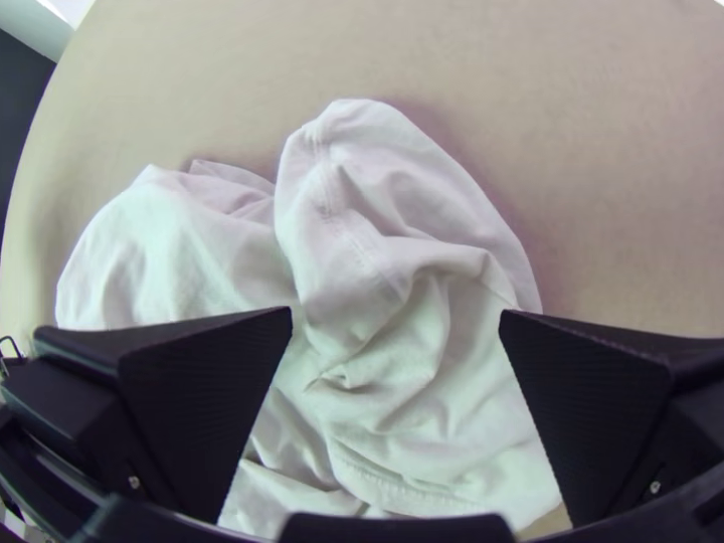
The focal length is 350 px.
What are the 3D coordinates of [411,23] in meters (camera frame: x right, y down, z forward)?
(0.031, -0.168, 0.190)

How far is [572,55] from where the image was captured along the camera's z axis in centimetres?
16.1

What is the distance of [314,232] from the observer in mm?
133

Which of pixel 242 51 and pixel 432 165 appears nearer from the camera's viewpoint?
pixel 432 165

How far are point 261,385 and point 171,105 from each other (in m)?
0.266

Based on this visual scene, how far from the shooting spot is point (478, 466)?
0.149m

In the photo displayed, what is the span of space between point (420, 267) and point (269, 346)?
61mm

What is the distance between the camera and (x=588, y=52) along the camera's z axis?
15.7 cm

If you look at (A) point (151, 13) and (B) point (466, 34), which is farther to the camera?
(A) point (151, 13)

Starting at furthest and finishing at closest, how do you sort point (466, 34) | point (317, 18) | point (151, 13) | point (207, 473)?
1. point (151, 13)
2. point (317, 18)
3. point (466, 34)
4. point (207, 473)

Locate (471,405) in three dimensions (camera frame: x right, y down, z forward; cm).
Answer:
(4.7, 6.2, 14.3)

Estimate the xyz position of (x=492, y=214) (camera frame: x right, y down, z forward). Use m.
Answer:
(0.057, -0.024, 0.144)

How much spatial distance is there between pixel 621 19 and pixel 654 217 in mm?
157

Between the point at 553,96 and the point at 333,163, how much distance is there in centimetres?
14.2

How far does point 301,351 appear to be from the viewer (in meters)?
0.150

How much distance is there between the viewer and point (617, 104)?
15.3 centimetres

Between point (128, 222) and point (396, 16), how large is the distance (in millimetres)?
218

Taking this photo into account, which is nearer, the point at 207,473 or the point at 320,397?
the point at 207,473

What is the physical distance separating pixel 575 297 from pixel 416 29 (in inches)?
7.79

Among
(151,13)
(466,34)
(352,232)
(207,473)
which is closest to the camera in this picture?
(207,473)

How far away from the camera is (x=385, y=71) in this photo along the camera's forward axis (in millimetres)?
193

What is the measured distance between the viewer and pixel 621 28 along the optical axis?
0.148 meters

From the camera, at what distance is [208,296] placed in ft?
0.475
